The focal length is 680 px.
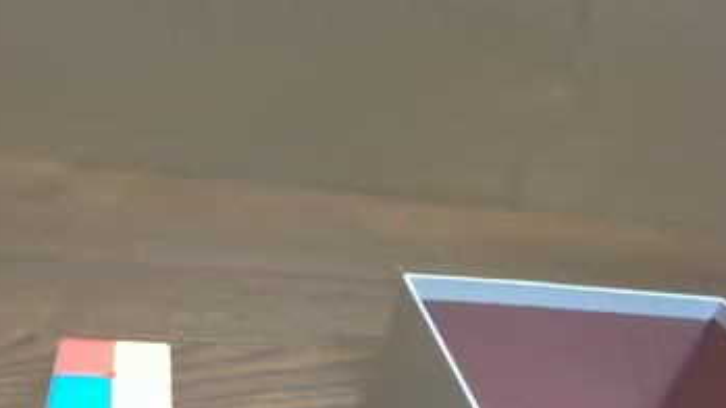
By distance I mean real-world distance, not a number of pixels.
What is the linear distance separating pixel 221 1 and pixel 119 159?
16.2 centimetres

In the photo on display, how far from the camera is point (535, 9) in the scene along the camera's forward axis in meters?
0.621

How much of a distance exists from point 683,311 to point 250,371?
0.236 m

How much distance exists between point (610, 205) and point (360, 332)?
0.402 m

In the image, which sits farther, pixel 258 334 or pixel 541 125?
pixel 541 125

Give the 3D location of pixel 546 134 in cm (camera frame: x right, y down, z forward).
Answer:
(17.3, -6.5, 68.0)

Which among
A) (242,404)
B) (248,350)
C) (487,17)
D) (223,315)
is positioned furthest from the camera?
(487,17)

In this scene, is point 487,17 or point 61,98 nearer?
point 61,98

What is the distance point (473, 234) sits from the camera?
2.053 feet

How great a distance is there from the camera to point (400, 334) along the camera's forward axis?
33.2 cm

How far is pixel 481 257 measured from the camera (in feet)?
1.916

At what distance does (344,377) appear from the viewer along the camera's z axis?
393 mm

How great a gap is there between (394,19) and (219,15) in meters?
0.147

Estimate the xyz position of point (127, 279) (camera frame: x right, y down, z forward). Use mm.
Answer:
(-156, 50, 431)

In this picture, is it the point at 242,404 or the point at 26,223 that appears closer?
the point at 242,404

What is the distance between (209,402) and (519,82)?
0.432m

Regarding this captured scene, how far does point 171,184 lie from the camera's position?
0.573 meters

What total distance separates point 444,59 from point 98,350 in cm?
42.7

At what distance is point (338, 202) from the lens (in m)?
0.617

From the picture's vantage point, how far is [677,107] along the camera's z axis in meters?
0.703

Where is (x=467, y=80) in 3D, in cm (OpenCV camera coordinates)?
(9.1, -11.0, 63.3)

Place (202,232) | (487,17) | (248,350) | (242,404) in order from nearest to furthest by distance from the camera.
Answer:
(242,404)
(248,350)
(202,232)
(487,17)

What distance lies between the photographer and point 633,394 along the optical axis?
15.81 inches
